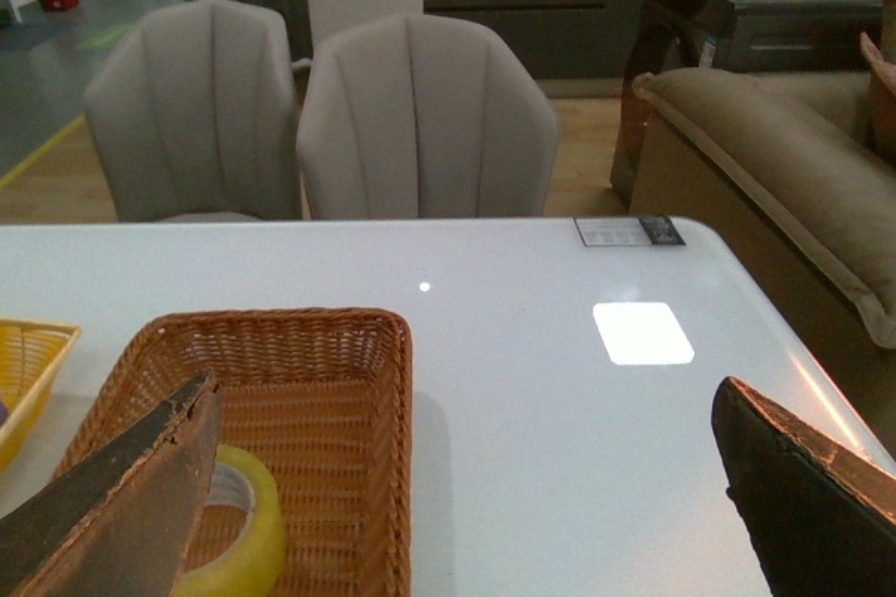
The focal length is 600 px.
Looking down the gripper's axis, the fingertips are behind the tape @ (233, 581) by 0.13 metres.
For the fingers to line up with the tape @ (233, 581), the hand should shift 0.12 metres left.
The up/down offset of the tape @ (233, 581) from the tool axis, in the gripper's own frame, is 0.28 metres down.
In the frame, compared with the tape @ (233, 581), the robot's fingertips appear higher.
